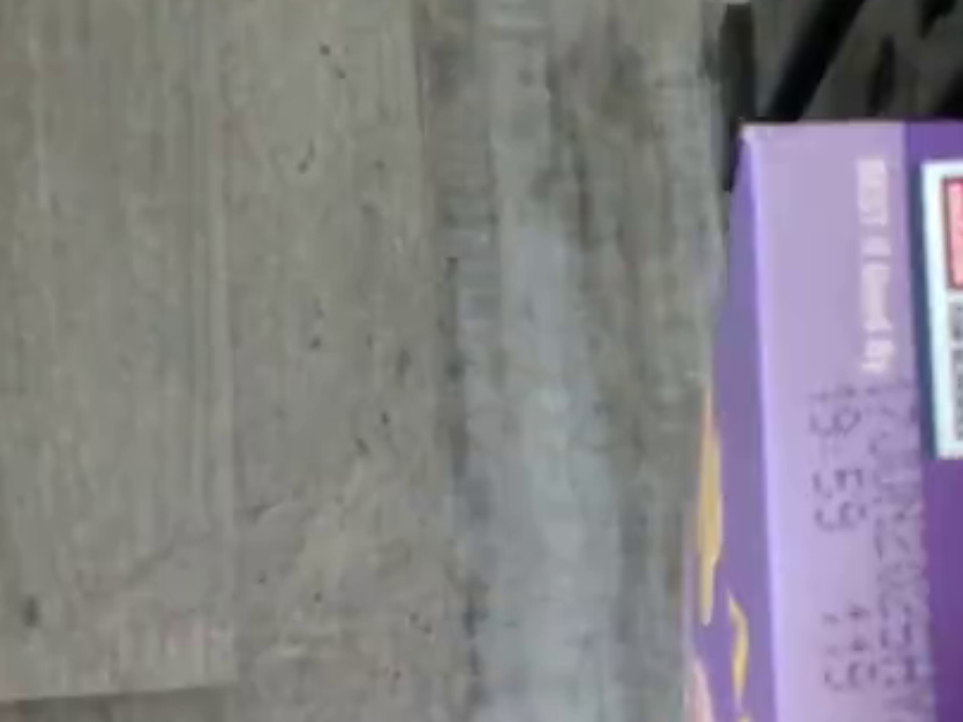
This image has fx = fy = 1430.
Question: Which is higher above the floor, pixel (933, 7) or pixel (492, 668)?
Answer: It's pixel (933, 7).

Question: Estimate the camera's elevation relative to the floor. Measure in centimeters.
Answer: It's 40.3 cm up.

